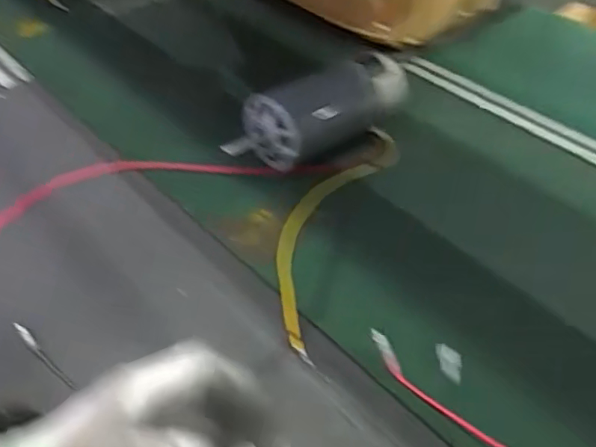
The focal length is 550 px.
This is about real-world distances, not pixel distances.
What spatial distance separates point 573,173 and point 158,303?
480 millimetres

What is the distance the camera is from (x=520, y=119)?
2.365ft

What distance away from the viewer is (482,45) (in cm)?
88.5

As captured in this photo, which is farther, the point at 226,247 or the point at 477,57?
the point at 477,57

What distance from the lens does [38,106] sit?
26.25 inches

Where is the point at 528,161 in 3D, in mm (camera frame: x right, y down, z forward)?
(263, -70, 664)

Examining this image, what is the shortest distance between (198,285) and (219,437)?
0.653 ft

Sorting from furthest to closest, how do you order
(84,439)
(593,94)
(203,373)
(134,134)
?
(593,94)
(134,134)
(203,373)
(84,439)

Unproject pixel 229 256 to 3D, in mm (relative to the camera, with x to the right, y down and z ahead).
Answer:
(-63, 30, 501)

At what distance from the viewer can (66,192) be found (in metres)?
0.536

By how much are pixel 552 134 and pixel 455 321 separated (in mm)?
348

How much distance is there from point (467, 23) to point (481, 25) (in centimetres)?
2.0

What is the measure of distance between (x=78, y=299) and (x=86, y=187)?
0.119 m

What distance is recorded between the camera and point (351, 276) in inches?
19.55

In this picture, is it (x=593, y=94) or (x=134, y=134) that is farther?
(x=593, y=94)

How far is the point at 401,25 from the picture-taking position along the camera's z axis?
776 millimetres

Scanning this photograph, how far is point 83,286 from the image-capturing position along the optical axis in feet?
1.603

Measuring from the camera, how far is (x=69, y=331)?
19.59 inches

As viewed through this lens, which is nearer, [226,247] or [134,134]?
[226,247]

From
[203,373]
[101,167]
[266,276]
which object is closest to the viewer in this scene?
[203,373]

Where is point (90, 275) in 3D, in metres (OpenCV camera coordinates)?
(-0.189, 0.047, 0.486)

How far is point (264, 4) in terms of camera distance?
2.968ft

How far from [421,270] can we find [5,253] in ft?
1.265
